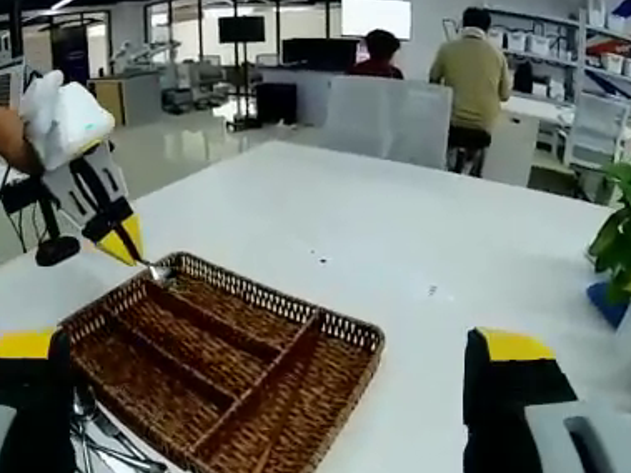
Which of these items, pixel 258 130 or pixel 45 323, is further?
pixel 258 130

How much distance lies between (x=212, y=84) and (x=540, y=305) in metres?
5.58

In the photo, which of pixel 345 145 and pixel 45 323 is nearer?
pixel 45 323

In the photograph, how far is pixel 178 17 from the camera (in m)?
5.06

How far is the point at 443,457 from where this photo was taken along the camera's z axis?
1.049 feet

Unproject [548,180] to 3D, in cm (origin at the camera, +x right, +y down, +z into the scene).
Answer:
(203.7, -38.4, 253.9)

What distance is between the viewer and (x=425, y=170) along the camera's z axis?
1.09 metres

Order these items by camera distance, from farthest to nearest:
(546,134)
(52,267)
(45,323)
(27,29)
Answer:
(27,29) > (546,134) > (52,267) > (45,323)

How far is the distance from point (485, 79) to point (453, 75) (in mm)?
220

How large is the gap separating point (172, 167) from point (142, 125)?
1980mm

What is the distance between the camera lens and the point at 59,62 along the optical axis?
4.23 metres

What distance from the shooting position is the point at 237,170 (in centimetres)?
102.9

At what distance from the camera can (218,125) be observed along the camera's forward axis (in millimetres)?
4428

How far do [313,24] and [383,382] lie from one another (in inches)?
227.06

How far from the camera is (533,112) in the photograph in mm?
2442

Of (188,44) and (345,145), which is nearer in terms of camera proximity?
(345,145)

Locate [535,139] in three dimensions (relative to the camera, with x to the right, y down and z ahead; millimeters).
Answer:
(1821, -697, 2388)

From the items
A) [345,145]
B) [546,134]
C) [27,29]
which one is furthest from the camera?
[27,29]

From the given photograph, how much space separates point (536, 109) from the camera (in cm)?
263.7

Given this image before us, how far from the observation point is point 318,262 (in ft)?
2.14

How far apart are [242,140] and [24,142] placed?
12.533ft

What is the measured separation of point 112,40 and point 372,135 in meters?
5.99

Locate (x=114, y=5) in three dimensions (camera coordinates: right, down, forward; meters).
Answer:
(-3.495, -4.050, 4.496)
